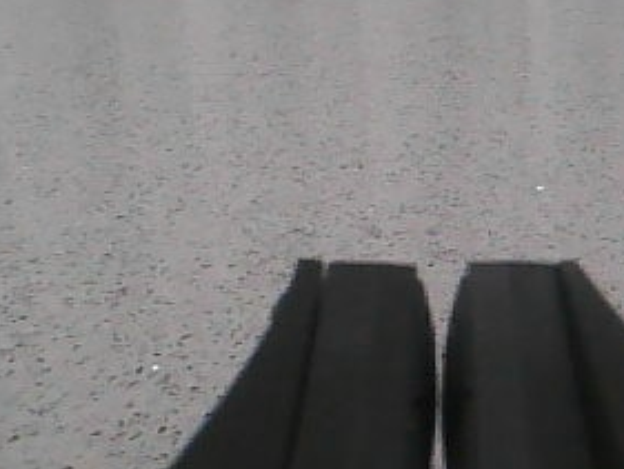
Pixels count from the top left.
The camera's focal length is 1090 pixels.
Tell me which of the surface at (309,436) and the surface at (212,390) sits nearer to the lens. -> the surface at (309,436)
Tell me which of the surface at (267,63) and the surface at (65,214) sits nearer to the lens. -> the surface at (65,214)
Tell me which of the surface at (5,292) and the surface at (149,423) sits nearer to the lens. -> the surface at (149,423)
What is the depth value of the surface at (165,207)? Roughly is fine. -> 17 in
